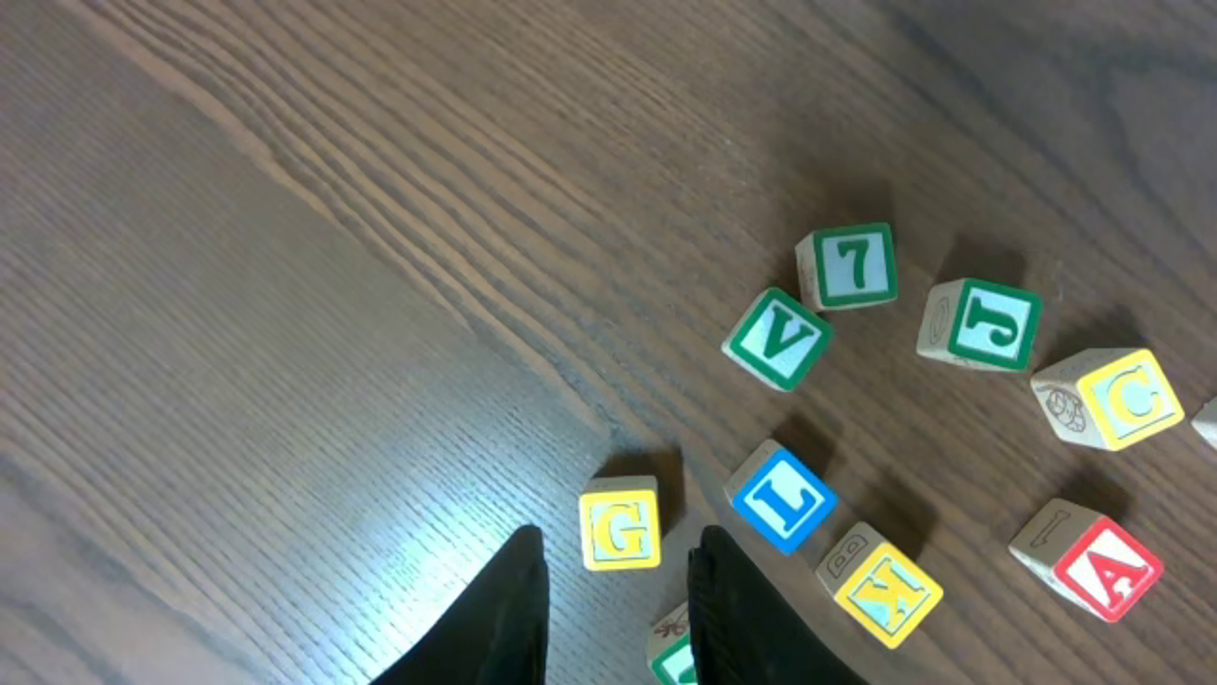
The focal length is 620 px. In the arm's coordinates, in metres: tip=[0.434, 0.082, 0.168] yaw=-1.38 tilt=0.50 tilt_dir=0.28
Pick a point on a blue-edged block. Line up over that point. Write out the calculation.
Blue-edged block: at (784, 501)
Spot straight below the gripper: (630, 439)
Error right in the image ≈ 0.059 m
Error up in the image ≈ -0.020 m
Image right, in the arm's axes = (cos(yaw), sin(yaw)) = (cos(-1.38), sin(-1.38)) = (0.190, -0.982)
Image up, in the arm's axes = (-sin(yaw), cos(yaw)) = (0.982, 0.190)
Move = error right × image right + error up × image up = 0.059 × (0.190, -0.982) + (-0.020) × (0.982, 0.190) = (-0.008, -0.062) m
Goal = tip + move = (0.434, 0.082) + (-0.008, -0.062) = (0.426, 0.020) m
Distance to move = √((-0.008)² + (-0.062)²) = 0.063 m
Lined up before moving (within 0.02 m)? 0.063 ≥ 0.02, so no
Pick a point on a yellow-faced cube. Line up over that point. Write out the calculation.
Yellow-faced cube: at (618, 501)
Spot straight below the gripper: (630, 439)
Error right in the image ≈ -0.003 m
Error up in the image ≈ -0.021 m
Image right, in the arm's axes = (cos(yaw), sin(yaw)) = (cos(-1.38), sin(-1.38)) = (0.190, -0.982)
Image up, in the arm's axes = (-sin(yaw), cos(yaw)) = (0.982, 0.190)
Move = error right × image right + error up × image up = -0.003 × (0.190, -0.982) + (-0.021) × (0.982, 0.190) = (-0.021, -0.001) m
Goal = tip + move = (0.434, 0.082) + (-0.021, -0.001) = (0.413, 0.081) m
Distance to move = √((-0.021)² + (-0.001)²) = 0.021 m
Lined up before moving (within 0.02 m)? 0.021 ≥ 0.02, so no
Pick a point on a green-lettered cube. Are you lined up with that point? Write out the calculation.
Green-lettered cube: at (780, 339)
Spot straight below the gripper: (630, 439)
Error right in the image ≈ 0.058 m
Error up in the image ≈ 0.042 m
Image right, in the arm's axes = (cos(yaw), sin(yaw)) = (cos(-1.38), sin(-1.38)) = (0.190, -0.982)
Image up, in the arm's axes = (-sin(yaw), cos(yaw)) = (0.982, 0.190)
Move = error right × image right + error up × image up = 0.058 × (0.190, -0.982) + 0.042 × (0.982, 0.190) = (0.052, -0.049) m
Goal = tip + move = (0.434, 0.082) + (0.052, -0.049) = (0.486, 0.033) m
Distance to move = √(0.052² + (-0.049)²) = 0.071 m
Lined up (within 0.02 m)? 0.071 ≥ 0.02, so no
